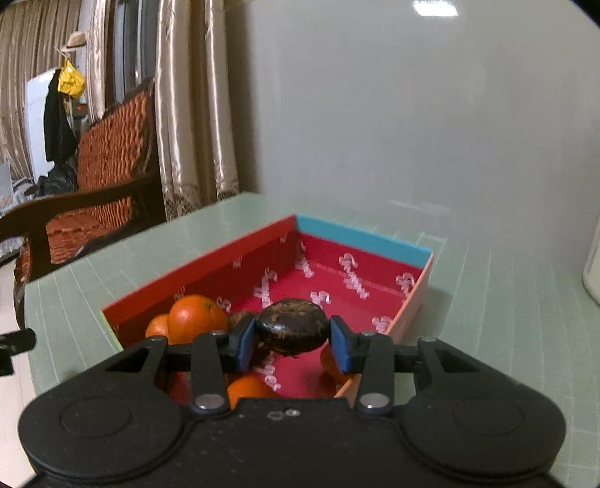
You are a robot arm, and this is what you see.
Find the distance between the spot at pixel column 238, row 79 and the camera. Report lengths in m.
0.596 metres
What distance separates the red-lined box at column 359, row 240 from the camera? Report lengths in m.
0.279 metres
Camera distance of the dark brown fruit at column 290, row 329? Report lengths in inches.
4.5 inches
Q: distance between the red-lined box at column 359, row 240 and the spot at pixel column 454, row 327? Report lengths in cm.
12.8 centimetres
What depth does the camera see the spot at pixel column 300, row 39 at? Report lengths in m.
0.454 metres
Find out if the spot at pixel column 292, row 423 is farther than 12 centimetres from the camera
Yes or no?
no
